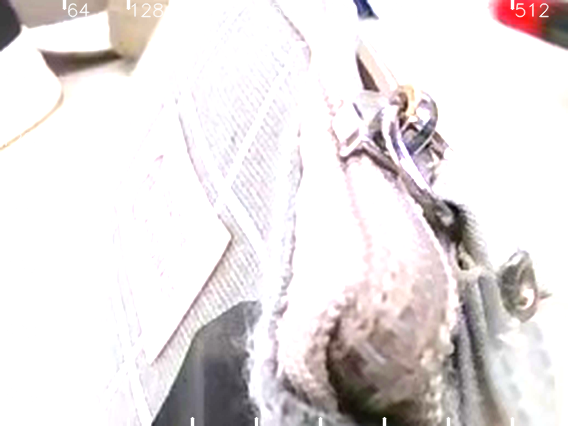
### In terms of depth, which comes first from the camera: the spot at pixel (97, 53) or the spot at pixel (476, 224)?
The spot at pixel (476, 224) is closer.

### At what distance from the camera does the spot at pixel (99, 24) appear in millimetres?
Approximately 458 mm.

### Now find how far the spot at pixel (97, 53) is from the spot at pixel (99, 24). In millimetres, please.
Close to 17 mm.

